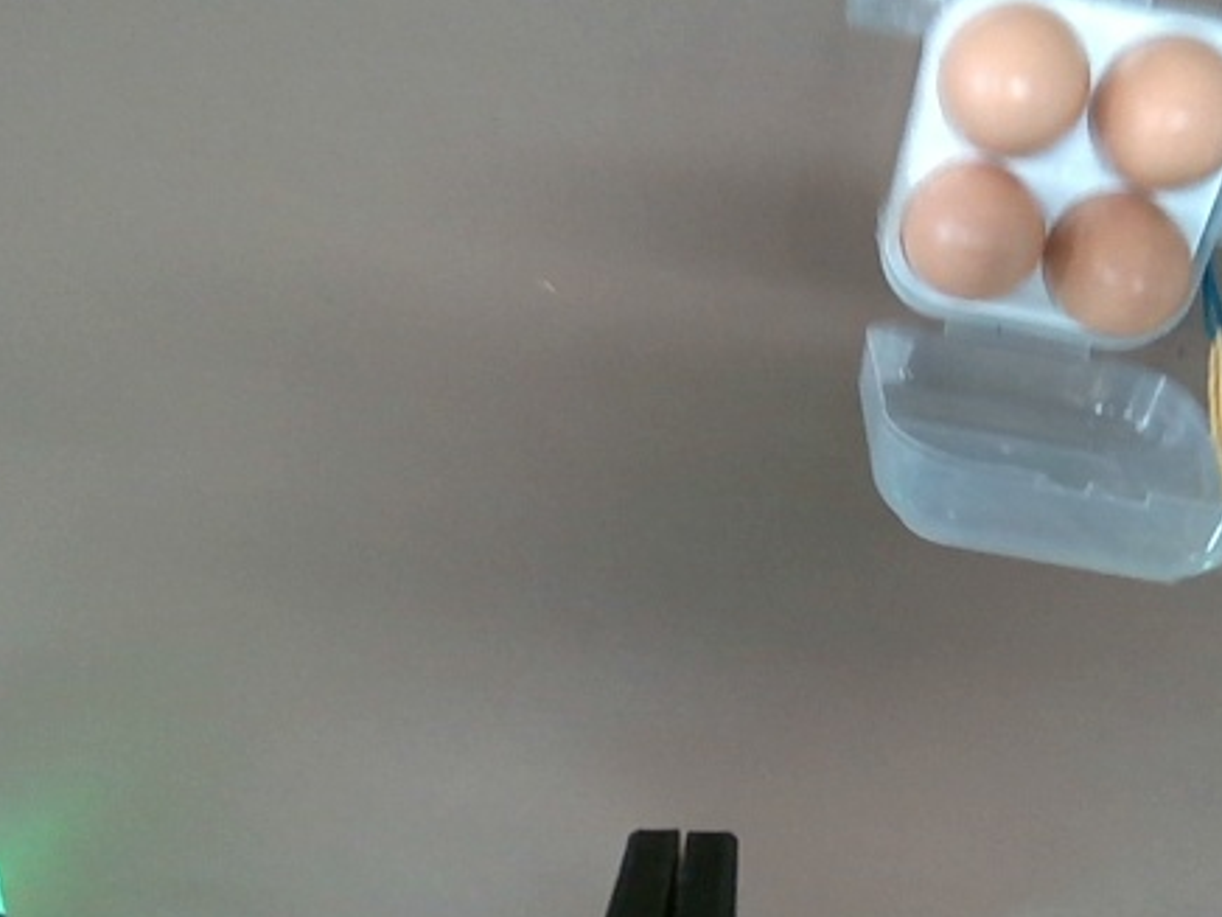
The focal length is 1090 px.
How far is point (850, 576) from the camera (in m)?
0.438
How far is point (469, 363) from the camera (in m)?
0.399
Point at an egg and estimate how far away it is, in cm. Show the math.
Pixel: (1010, 65)
Edges: (959, 133), (1066, 26)
Span in the image = sqrt((1066 - 959)^2 + (133 - 26)^2) = 151 px
Actual span: about 4.1 cm
Depth = focal length * actual span / span in the image = 1090 * 4.1 / 151 = 29.6 cm
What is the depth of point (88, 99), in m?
0.358
